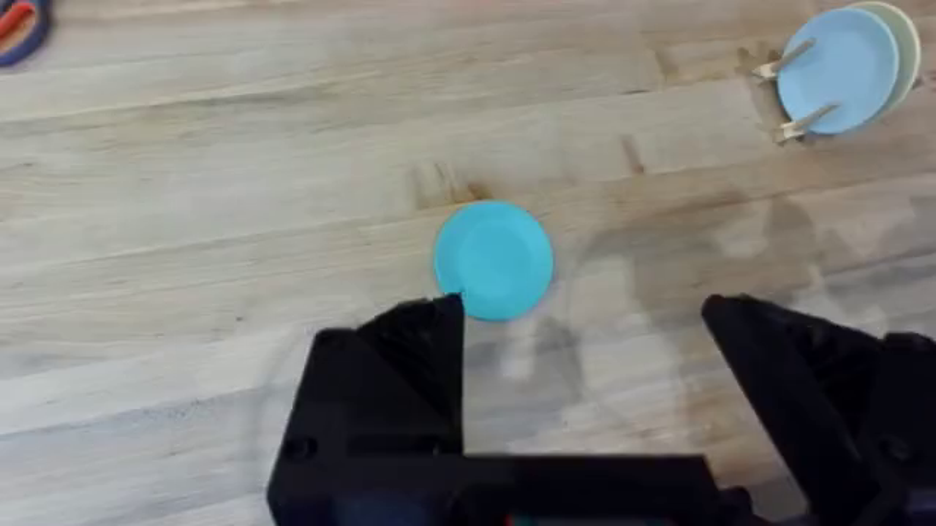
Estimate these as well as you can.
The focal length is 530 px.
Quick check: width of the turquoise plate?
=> around 11.6cm
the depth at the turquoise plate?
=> around 51.2cm
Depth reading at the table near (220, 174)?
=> around 49.8cm
